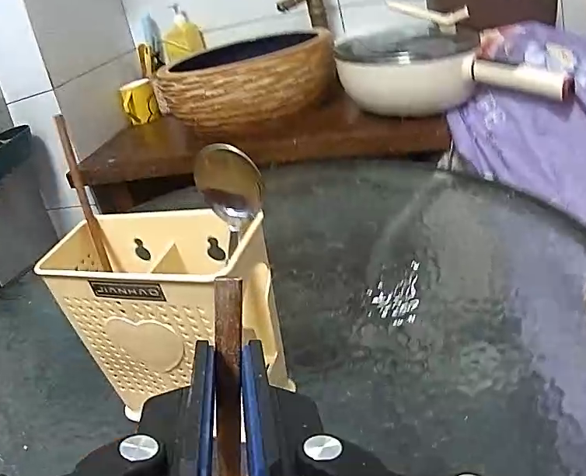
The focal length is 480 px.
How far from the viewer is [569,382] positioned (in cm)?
30.9

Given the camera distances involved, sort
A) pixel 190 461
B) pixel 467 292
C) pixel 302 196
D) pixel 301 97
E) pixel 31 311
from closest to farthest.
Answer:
pixel 190 461 → pixel 467 292 → pixel 31 311 → pixel 302 196 → pixel 301 97

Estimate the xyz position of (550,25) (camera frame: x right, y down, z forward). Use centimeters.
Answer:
(55.9, -43.6, 83.2)

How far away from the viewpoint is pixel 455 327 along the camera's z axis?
38.9 cm

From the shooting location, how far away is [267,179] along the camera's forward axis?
0.71 metres

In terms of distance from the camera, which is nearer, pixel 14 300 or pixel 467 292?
pixel 467 292

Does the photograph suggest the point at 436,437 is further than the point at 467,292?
No

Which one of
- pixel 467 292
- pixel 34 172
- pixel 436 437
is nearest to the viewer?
pixel 436 437

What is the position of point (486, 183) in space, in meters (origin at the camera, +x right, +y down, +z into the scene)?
(0.252, -0.069, 0.584)

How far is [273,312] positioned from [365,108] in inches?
24.88

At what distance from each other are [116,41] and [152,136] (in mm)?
356

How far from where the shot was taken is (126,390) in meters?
0.34

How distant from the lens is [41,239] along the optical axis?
1.10 metres

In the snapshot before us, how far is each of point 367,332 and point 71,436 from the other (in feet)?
0.88

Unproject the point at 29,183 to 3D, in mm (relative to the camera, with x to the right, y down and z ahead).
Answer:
(-647, -136, 1052)

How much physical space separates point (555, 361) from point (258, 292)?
0.24m

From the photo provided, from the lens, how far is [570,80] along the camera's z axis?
2.014ft

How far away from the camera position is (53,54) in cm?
92.3

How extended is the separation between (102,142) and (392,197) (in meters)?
0.80

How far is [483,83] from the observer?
75.0 cm

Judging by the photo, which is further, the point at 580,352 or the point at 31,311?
the point at 31,311

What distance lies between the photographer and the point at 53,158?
1027 millimetres

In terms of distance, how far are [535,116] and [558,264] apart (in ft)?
1.21
